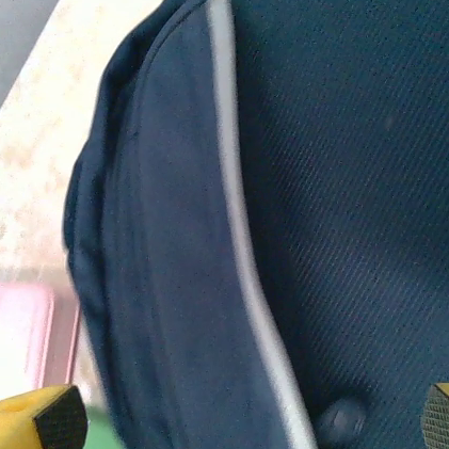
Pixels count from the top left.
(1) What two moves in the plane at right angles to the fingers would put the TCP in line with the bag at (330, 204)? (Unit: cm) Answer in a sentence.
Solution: For the TCP to aim directly at the bag, the required in-plane correction is 3.0 cm right and 1.6 cm up.
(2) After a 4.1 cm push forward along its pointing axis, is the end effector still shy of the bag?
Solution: yes
